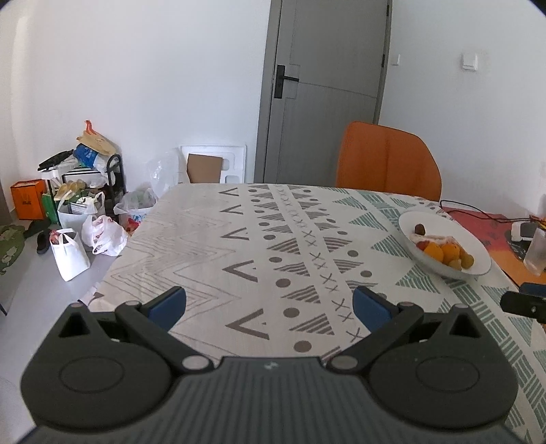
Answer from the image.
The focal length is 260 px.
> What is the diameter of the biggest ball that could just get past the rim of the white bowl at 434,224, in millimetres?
192
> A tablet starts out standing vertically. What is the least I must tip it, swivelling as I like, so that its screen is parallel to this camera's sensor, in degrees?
30
